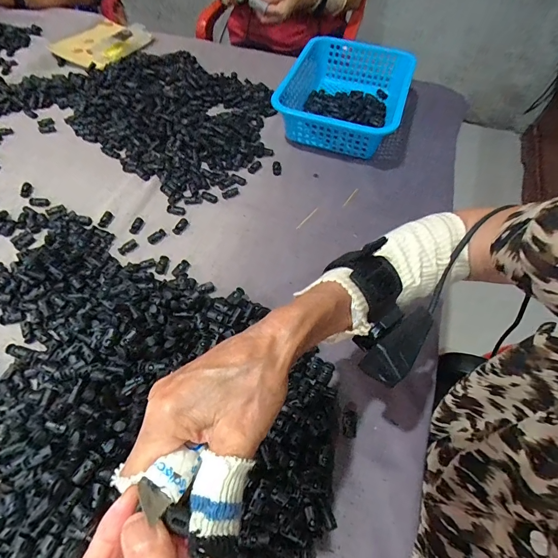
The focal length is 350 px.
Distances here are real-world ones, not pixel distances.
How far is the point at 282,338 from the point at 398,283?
108 mm

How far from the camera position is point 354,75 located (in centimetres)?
75.5

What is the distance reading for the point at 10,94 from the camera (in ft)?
2.27

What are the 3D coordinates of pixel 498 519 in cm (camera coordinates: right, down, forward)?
(16.5, 18.1, 26.1)

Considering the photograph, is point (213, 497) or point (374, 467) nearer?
point (213, 497)

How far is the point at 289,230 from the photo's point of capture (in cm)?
54.3

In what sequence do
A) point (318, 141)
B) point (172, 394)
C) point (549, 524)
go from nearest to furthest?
point (172, 394) → point (549, 524) → point (318, 141)

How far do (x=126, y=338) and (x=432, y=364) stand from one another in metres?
0.36

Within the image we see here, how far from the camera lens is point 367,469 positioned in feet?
1.19

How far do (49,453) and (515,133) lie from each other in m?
2.04

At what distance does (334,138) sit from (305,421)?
1.551 ft

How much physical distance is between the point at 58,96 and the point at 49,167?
0.699ft

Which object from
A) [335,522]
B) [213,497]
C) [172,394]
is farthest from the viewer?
[335,522]

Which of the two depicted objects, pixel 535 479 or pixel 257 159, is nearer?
pixel 535 479

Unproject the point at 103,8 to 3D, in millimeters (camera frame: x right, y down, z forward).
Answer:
(-562, -865, 1111)

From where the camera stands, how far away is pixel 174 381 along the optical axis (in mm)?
191

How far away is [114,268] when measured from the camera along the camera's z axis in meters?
0.48

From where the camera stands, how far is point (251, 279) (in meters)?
0.49

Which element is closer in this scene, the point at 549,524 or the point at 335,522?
the point at 549,524

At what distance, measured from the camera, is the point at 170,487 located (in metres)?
0.17

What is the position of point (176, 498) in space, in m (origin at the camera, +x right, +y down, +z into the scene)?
(-0.049, 0.104, 0.164)

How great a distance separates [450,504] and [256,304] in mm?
284

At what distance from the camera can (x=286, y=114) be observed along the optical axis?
23.51 inches
